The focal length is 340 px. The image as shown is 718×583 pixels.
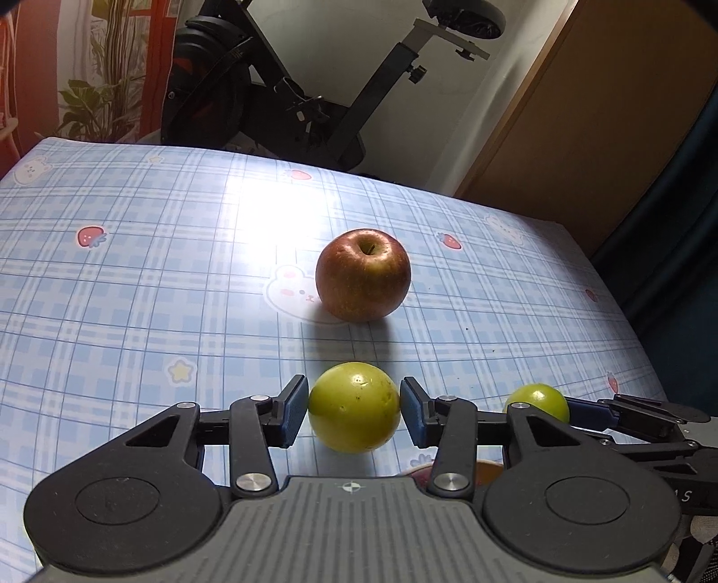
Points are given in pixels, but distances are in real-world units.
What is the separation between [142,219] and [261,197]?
115mm

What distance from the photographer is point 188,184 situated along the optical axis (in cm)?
27.9

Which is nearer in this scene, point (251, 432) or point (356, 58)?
point (251, 432)

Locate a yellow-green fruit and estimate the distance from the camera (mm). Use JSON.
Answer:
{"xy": [354, 407], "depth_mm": 141}

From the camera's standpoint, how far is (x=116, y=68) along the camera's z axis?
1.655 feet

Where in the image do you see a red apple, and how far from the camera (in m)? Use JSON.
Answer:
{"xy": [363, 274], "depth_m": 0.202}

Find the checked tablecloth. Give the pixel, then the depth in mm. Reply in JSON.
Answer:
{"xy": [135, 277], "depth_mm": 202}

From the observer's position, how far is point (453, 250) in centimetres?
34.8

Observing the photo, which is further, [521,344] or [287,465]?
[521,344]

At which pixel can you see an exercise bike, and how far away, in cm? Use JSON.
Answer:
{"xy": [278, 85], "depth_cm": 62.4}

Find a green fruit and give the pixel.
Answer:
(538, 401)

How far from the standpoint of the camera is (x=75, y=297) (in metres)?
0.173

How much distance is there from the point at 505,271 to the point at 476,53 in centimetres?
64.9

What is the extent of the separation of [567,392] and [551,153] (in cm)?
42.8

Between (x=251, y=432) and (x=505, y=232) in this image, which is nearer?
(x=251, y=432)

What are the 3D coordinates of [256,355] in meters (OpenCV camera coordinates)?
(-0.061, 0.033, 0.202)

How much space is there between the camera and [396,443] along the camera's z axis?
0.642 ft

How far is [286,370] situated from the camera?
8.01 inches

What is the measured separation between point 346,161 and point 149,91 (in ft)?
2.094

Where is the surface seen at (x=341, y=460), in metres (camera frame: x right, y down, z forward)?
(-0.007, 0.091, 0.178)

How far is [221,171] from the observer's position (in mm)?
308

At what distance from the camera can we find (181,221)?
247mm
